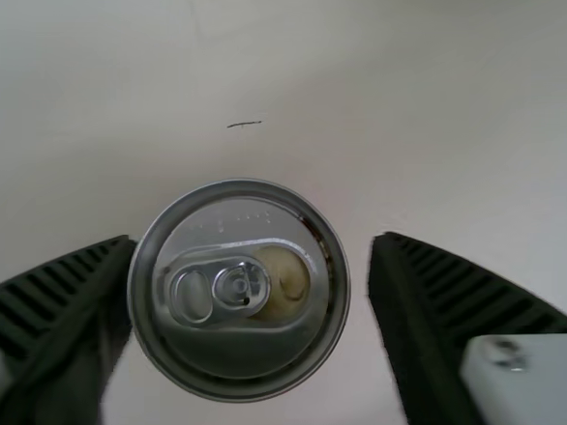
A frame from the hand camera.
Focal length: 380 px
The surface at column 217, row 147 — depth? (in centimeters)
Looks like 25.7 centimeters.

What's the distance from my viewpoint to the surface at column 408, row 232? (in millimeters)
It's 255 millimeters away.

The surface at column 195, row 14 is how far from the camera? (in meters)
Roughly 0.271 meters from the viewpoint.

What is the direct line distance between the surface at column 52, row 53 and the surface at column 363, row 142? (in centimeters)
The distance is about 22.6 centimeters.

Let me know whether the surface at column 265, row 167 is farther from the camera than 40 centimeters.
no

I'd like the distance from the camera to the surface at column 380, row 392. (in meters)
0.238 meters, roughly.

